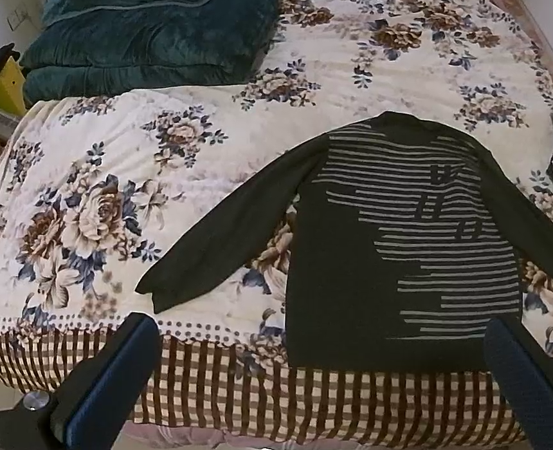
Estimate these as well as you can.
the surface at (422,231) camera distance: 77.9 centimetres
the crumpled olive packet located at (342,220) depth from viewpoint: Crumpled olive packet not visible
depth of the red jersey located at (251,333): Not in frame
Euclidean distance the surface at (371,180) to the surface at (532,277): 41.5 centimetres
